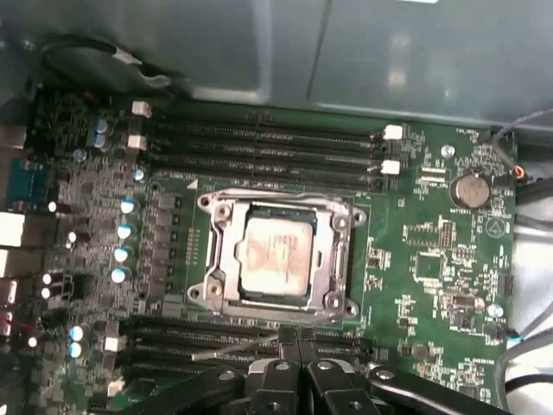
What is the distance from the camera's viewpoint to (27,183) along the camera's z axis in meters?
0.20

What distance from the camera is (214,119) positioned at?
0.21 meters

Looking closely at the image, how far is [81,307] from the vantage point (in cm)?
20.5

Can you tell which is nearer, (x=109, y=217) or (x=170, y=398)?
(x=170, y=398)

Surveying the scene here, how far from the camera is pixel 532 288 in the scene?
0.22 m

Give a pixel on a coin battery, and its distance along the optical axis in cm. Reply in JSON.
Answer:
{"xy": [473, 189], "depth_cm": 20.4}

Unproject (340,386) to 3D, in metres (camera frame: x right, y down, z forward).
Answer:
(0.020, 0.052, 0.101)

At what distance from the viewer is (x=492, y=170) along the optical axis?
21.1 centimetres

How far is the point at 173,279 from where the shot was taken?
20.7 centimetres

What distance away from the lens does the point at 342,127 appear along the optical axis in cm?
21.1

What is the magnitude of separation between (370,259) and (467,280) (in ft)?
0.20

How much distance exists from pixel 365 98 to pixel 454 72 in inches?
1.91

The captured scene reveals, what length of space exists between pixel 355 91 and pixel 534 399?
8.68 inches

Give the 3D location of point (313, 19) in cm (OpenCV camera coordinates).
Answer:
(1.4, -7.2, 12.7)

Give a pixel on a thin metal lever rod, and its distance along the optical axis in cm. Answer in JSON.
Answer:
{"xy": [232, 348], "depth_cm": 19.3}

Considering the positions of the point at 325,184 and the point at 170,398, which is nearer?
the point at 170,398

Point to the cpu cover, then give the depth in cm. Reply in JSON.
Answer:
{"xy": [226, 258], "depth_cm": 20.1}

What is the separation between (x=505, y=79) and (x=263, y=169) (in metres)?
0.13

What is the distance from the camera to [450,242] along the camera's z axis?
20.8 centimetres
